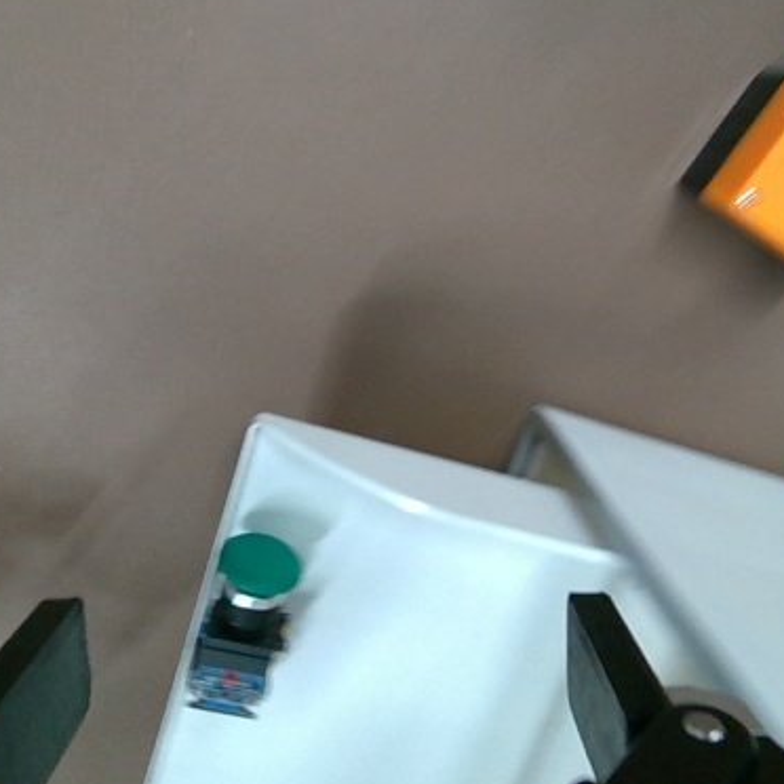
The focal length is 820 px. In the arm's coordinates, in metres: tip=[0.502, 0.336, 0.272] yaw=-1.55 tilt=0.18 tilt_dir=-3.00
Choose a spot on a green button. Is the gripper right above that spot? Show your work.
Green button: pixel (260, 563)
Where the gripper would land: (342, 277)
Error right in the image: about -0.036 m
Error up in the image: about -0.099 m
Image right, in the arm's axes = (cos(yaw), sin(yaw)) = (cos(-1.55), sin(-1.55)) = (0.021, -1.000)
Image up, in the arm's axes = (-sin(yaw), cos(yaw)) = (1.000, 0.021)
Move = error right * image right + error up * image up = -0.036 * (0.021, -1.000) + (-0.099) * (1.000, 0.021) = (-0.100, 0.034) m
Target = tip + move = (0.502, 0.336) + (-0.100, 0.034) = (0.402, 0.370) m
Distance to move = sqrt((-0.100)^2 + 0.034^2) = 0.106 m
Lined up (within 0.02 m)? 0.106 >= 0.02, so no
